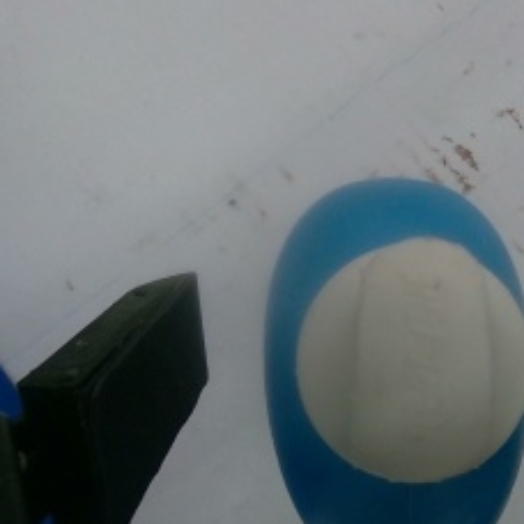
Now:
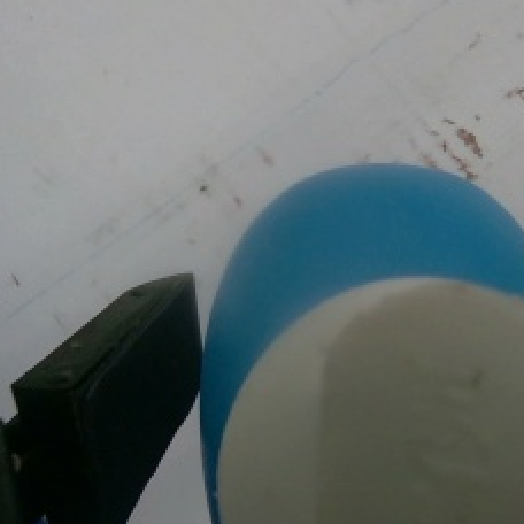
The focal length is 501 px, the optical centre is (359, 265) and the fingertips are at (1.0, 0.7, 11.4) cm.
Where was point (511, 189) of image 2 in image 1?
[504, 198]
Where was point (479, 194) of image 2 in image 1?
[471, 201]
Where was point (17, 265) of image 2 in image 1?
[70, 273]
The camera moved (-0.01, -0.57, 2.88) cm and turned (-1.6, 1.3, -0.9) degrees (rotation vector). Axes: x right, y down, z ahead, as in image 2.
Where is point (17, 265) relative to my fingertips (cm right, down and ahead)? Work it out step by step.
Match in image 1: (70, 273)
Lens distortion: small
Without the rotation = (70, 273) rotated by (1.6, -1.3, 0.9) degrees = (55, 254)
Disparity in x = 55 − 17 = 38 px
Pixels from centre = 55 − 359 = -304 px
Depth = (focal length × move right − pixels from centre × move ahead) / disparity = (501 × (-0.01) − (-304) × 2.88) / 38 = (-5.01 − (-875.52)) / 38 = 870.51 / 38 = 22.9 cm
Right of the camera ≈ -15.8 cm
Down from the camera ≈ 0.0 cm
Offset = (right, down, depth) − fingertips = (-15.8, 0.0, 22.9) − (1.0, 0.7, 11.4) = (-16.8, -0.7, 11.5) cm
Between the fingers? no
